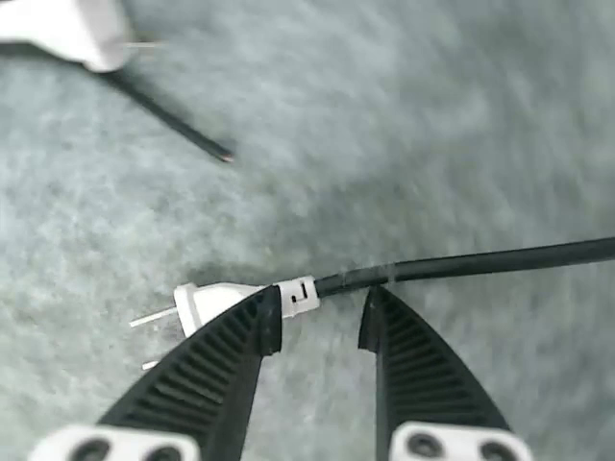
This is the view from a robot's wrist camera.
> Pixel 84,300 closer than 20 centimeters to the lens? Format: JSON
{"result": true}
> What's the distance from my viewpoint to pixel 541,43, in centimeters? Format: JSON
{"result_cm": 11.4}
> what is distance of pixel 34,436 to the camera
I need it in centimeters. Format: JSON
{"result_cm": 14.1}
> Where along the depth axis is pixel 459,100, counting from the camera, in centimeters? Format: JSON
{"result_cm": 11.7}
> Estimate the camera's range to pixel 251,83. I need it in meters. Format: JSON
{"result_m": 0.121}
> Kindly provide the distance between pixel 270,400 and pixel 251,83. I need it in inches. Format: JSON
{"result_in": 3.7}
